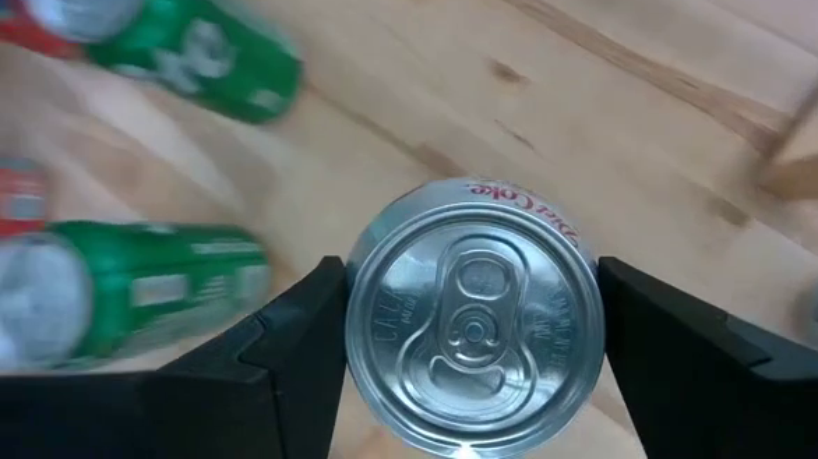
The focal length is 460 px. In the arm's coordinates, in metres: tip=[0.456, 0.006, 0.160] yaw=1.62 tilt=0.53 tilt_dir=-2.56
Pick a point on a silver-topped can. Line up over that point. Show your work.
Silver-topped can: pixel (476, 321)
Going straight down, the gripper lands at: (487, 281)
Offset right in the image: about 0.001 m
Offset up in the image: about -0.007 m
Image right, in the arm's axes = (cos(yaw), sin(yaw)) = (cos(1.62), sin(1.62)) = (-0.049, 0.999)
Image up, in the arm's axes = (-sin(yaw), cos(yaw)) = (-0.999, -0.049)
Move = offset right * image right + offset up * image up = 0.001 * (-0.049, 0.999) + (-0.007) * (-0.999, -0.049) = (0.007, 0.001) m
Target = tip + move = (0.456, 0.006) + (0.007, 0.001) = (0.463, 0.007) m
Length of the move = sqrt(0.007^2 + 0.001^2) = 0.007 m
Lined up before moving (within 0.02 m)? 0.007 < 0.02, so yes
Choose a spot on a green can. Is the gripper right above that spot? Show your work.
Green can: pixel (116, 289)
Going straight down, the gripper lands at: (487, 281)
Offset right in the image: about -0.158 m
Offset up in the image: about -0.008 m
Image right, in the arm's axes = (cos(yaw), sin(yaw)) = (cos(1.62), sin(1.62)) = (-0.049, 0.999)
Image up, in the arm's axes = (-sin(yaw), cos(yaw)) = (-0.999, -0.049)
Move = offset right * image right + offset up * image up = -0.158 * (-0.049, 0.999) + (-0.008) * (-0.999, -0.049) = (0.016, -0.157) m
Target = tip + move = (0.456, 0.006) + (0.016, -0.157) = (0.472, -0.151) m
Length of the move = sqrt(0.016^2 + (-0.157)^2) = 0.158 m
Lined up (within 0.02 m)? 0.158 >= 0.02, so no
